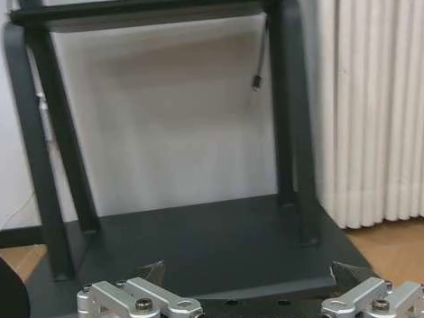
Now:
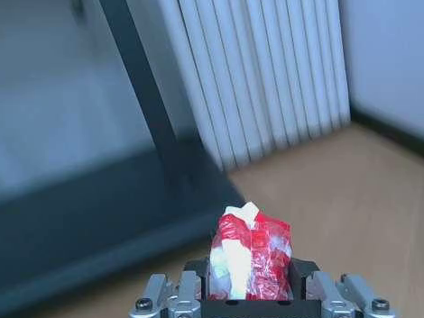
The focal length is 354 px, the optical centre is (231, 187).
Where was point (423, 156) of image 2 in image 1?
out of view
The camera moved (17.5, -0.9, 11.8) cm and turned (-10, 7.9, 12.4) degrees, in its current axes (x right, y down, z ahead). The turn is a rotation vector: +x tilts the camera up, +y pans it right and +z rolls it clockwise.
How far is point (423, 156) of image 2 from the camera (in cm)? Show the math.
Match in image 1: out of view, so can't triangulate
Depth by eye: about 70.4 cm
